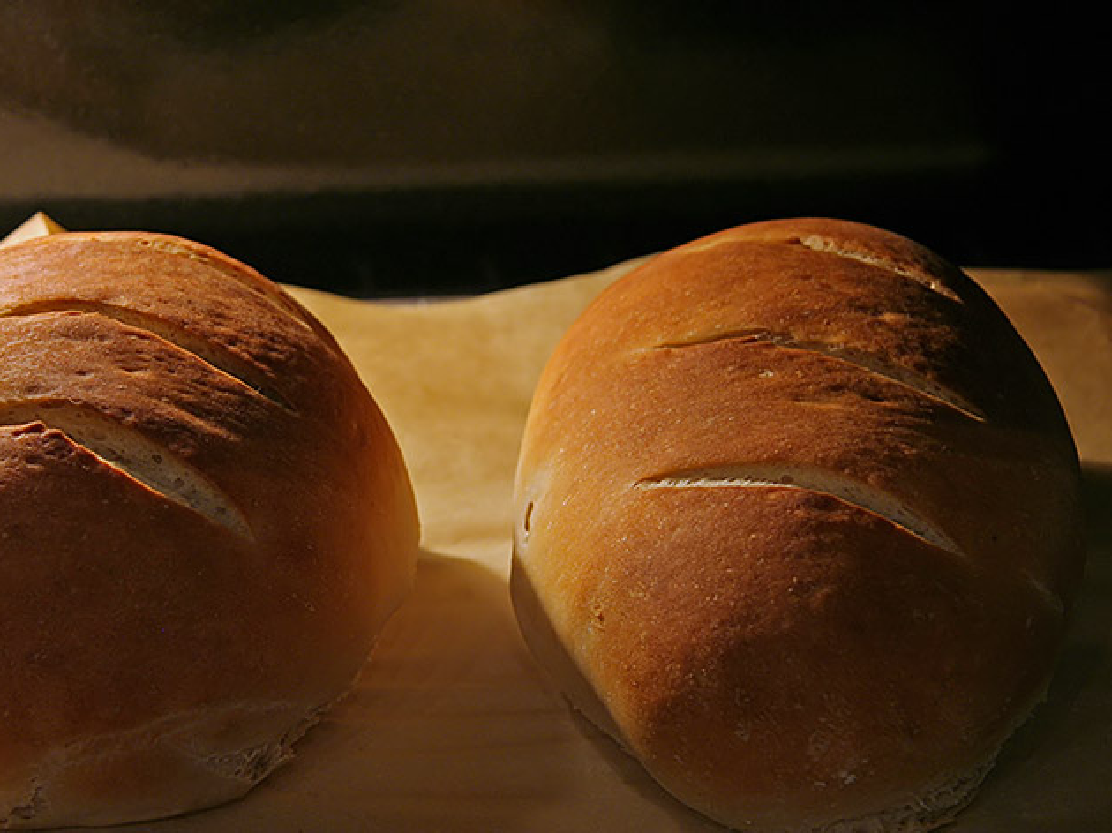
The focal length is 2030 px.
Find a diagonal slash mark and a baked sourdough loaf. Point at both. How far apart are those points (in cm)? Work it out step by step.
Diagonal slash mark: at (841, 357), depth ≈ 53.1 cm
Baked sourdough loaf: at (89, 535), depth ≈ 48.7 cm
Difference across the image ≈ 19.4 cm
Depth difference = 53.1 - 48.7 = 4.4 cm
Distance = sqrt(difference across the image^2 + depth difference^2) = sqrt(19.4^2 + 4.4^2) = 19.9 cm
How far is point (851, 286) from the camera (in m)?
0.552
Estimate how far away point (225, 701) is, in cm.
49.7
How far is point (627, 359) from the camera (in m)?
0.556
